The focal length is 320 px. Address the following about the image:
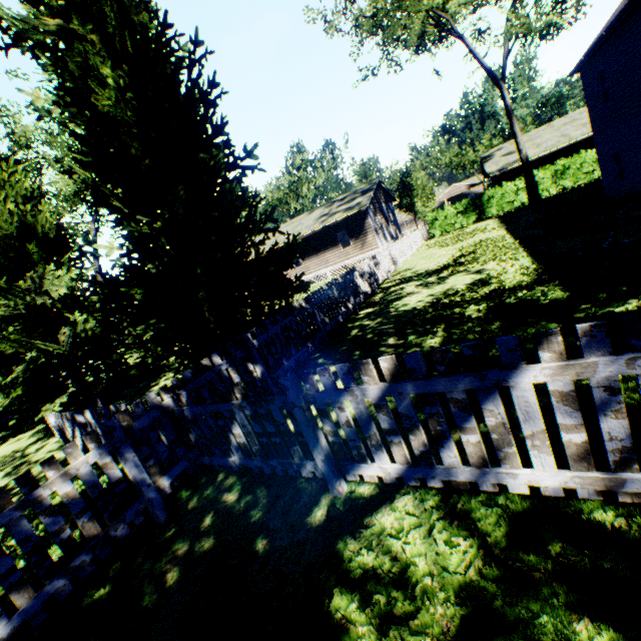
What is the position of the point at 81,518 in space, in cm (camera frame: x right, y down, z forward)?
(-247, 204, 331)

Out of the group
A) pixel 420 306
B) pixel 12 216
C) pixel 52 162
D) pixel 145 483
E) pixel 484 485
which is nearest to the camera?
pixel 484 485

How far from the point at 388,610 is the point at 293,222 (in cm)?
3259

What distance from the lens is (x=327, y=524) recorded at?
2967 millimetres

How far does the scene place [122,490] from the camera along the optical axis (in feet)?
12.1

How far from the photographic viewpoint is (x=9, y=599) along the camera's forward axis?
3.61 meters

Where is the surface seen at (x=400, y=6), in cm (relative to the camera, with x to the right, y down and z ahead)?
(416, -1641, 1675)

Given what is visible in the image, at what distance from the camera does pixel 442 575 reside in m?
2.14

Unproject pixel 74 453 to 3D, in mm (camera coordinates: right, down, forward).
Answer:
(-2601, 1404, 3391)

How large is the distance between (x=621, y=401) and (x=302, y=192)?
5921cm

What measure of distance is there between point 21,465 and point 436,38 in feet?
88.8

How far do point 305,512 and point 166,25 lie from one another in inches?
372

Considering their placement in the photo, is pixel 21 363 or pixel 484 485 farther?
pixel 21 363

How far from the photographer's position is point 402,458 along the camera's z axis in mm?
2775

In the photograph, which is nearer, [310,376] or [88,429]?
[310,376]

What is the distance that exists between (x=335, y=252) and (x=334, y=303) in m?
18.9

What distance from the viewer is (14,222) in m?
9.80

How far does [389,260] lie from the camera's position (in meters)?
16.0

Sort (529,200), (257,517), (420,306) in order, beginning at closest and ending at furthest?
(257,517) → (420,306) → (529,200)

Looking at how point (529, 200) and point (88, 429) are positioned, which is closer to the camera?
point (88, 429)

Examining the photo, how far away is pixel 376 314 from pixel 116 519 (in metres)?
7.65

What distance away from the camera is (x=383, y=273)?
47.9ft

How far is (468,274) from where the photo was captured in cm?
996
